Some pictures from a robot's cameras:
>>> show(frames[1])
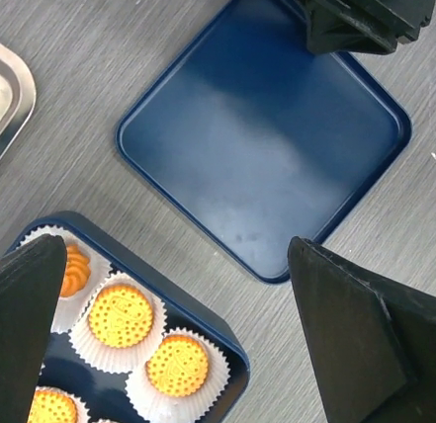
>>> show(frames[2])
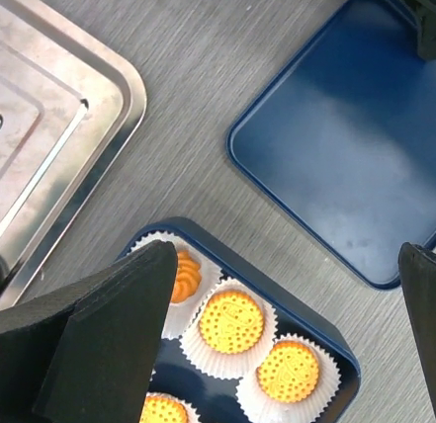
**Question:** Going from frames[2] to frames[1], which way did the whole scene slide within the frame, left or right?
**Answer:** left

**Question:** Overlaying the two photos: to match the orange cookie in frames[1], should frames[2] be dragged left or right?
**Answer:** left

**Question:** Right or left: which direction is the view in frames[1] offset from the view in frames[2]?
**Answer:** right

